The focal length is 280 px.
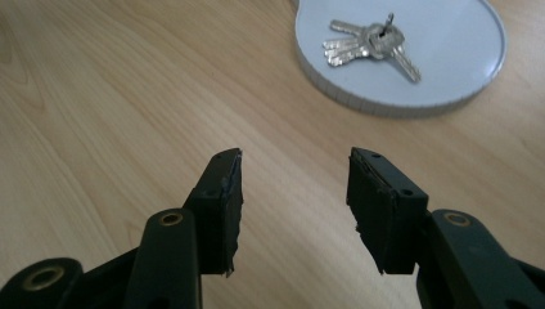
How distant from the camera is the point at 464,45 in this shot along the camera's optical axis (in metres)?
0.22

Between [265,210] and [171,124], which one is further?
[171,124]

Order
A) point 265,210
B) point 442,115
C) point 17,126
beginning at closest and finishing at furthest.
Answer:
point 265,210 < point 442,115 < point 17,126

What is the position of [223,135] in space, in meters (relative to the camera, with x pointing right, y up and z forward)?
(-0.037, 0.014, 0.213)

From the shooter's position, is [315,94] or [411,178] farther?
[315,94]

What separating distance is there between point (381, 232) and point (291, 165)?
12.2 centimetres

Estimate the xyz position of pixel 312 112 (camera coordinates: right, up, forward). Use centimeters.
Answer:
(3.2, 3.2, 21.7)

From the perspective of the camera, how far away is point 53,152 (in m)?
0.22

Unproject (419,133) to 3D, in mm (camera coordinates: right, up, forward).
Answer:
(108, 15, 203)

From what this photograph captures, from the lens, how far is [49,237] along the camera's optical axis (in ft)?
0.61

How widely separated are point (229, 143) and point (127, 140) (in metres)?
0.08

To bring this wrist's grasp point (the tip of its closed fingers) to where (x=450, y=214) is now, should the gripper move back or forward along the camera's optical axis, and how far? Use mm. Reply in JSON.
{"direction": "back", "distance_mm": 43}

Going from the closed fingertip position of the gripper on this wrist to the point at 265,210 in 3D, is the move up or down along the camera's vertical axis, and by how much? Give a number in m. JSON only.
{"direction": "down", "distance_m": 0.031}

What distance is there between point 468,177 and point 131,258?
0.21m

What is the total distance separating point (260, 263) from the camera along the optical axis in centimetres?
17.1

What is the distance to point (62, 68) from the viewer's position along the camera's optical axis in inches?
10.09

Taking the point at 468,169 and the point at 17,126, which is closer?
the point at 468,169

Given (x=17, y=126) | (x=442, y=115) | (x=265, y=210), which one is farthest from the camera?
(x=17, y=126)

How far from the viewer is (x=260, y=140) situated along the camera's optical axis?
0.686 ft

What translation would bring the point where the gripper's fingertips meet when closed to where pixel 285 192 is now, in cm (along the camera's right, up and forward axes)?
(0.1, -1.9, 7.8)

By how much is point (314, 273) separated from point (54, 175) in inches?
7.89

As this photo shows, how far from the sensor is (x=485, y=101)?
0.694ft

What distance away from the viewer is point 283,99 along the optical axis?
224 mm

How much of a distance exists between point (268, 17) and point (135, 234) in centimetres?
22.1

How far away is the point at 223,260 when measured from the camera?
0.08 meters

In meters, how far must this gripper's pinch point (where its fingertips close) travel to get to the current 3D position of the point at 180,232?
0.06

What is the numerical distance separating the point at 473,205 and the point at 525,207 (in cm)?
3.1
